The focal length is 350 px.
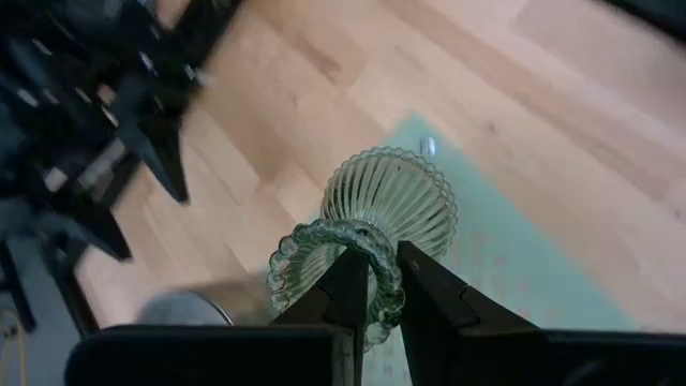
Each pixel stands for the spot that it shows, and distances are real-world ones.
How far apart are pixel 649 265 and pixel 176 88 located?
406mm

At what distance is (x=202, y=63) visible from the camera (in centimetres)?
48.3

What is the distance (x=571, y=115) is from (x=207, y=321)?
0.304 m

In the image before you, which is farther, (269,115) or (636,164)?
(269,115)

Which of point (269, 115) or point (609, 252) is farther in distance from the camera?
point (269, 115)

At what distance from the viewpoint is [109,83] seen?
0.314 m

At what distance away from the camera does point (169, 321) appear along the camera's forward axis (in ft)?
0.497

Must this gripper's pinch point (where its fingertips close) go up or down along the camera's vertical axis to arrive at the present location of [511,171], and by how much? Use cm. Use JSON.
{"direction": "up", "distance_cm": 4.1}

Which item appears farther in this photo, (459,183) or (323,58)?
(323,58)

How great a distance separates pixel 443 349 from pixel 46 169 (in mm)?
369

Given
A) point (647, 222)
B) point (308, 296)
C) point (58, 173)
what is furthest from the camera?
point (58, 173)

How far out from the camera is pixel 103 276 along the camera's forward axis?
544 mm

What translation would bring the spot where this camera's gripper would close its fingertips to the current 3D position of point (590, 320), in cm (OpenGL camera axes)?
(10.2, -3.8, -4.8)

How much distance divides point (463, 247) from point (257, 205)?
289mm

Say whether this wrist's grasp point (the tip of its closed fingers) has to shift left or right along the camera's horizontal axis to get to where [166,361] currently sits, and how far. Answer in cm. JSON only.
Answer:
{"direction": "left", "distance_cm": 2.9}

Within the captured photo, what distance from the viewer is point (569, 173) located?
0.280 meters

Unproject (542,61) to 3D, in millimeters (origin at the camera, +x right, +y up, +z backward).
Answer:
(169, 115, -295)

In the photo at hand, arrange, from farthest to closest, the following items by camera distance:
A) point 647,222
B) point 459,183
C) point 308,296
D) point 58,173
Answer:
point 58,173 > point 647,222 > point 459,183 > point 308,296

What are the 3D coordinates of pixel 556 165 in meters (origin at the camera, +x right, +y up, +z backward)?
(0.175, 0.025, -0.285)

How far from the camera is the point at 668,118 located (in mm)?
255

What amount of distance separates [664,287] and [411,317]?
0.902ft

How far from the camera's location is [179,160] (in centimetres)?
30.6

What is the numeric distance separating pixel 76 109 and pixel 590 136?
0.416 meters

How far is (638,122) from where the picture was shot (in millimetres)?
263

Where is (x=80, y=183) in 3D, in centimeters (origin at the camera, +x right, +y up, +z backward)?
(-24.3, 1.1, -31.5)

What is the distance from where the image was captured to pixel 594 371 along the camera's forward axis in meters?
0.035

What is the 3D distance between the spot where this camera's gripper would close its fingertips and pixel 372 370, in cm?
12.6
